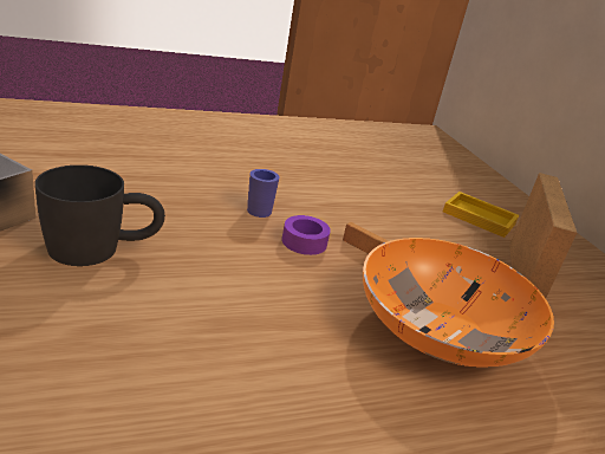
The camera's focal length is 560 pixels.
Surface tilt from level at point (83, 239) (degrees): 84
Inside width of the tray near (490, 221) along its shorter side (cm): 4.3
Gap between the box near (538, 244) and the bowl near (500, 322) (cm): 1.7
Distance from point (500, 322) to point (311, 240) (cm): 19.3
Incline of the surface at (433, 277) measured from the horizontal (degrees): 36
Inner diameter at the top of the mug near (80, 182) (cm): 6.8
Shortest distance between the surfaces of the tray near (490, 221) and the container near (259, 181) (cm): 22.5
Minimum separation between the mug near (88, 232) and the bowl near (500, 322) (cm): 18.5
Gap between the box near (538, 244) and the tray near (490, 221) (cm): 1.8
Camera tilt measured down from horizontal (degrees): 29
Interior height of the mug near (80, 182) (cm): 6.2
